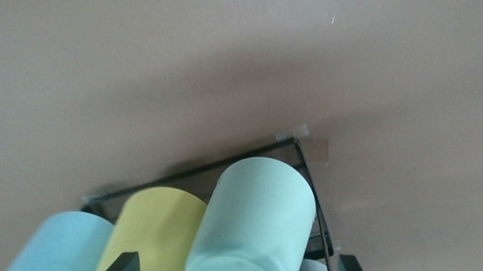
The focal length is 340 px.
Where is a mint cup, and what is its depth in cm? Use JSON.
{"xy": [254, 239], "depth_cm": 17.4}
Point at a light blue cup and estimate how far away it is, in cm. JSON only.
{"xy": [49, 265], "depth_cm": 21.3}
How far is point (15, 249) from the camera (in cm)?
36.4
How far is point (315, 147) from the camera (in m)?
0.315
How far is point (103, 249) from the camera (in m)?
0.236
